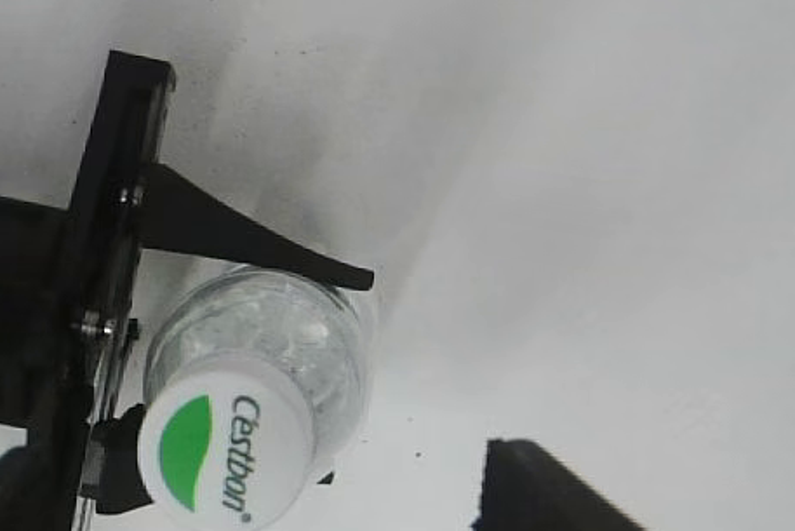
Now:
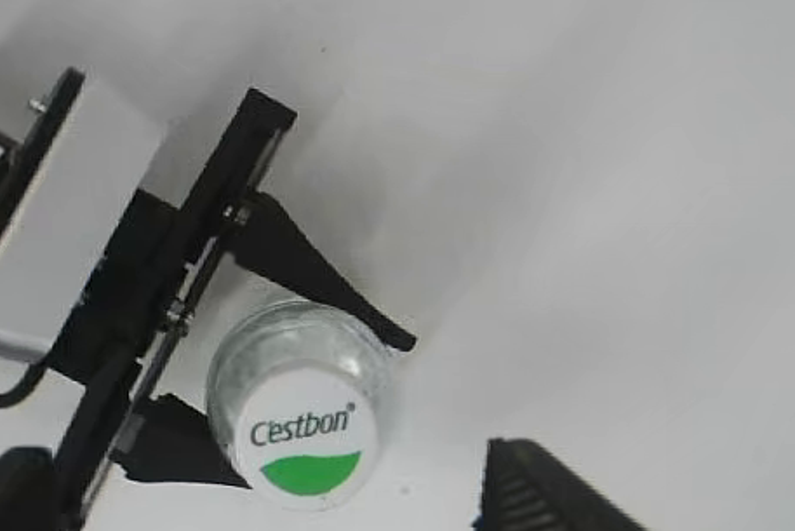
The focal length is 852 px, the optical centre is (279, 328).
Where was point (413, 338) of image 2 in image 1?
[371, 273]
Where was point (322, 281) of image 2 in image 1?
[251, 241]
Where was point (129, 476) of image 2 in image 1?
[101, 510]
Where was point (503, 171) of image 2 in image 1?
[442, 53]
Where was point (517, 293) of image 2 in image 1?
[495, 184]
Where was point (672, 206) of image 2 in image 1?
[645, 33]
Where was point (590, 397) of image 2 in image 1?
[608, 275]
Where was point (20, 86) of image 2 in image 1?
out of view
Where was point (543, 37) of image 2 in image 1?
out of view
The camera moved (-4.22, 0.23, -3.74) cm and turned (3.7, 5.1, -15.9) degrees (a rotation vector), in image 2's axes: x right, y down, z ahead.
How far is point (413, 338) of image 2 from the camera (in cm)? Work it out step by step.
Same point in image 1: (371, 273)
Lens distortion: small
Corrected for the turn = (371, 273) rotated by (-3.7, -5.1, 15.9) degrees = (300, 344)
Shift in x = 300 - 413 = -113 px
Pixels from centre = 300 - 279 = 21 px
Depth = (focal length × move right - pixels from centre × move ahead) / shift = (852 × (-4.22) - 21 × (-3.74)) / (-113) = (-3595.44 - (-78.54)) / (-113) = -3516.9 / (-113) = 31.1 cm
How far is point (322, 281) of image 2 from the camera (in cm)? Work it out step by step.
Same point in image 1: (251, 241)
Lens distortion: small
Corrected for the turn = (251, 241) rotated by (-3.7, -5.1, 15.9) degrees = (193, 280)
Shift in x = 193 - 322 = -129 px
Pixels from centre = 193 - 279 = -86 px
Depth = (focal length × move right - pixels from centre × move ahead) / shift = (852 × (-4.22) - (-86) × (-3.74)) / (-129) = (-3595.44 - 321.64) / (-129) = -3917.08 / (-129) = 30.4 cm
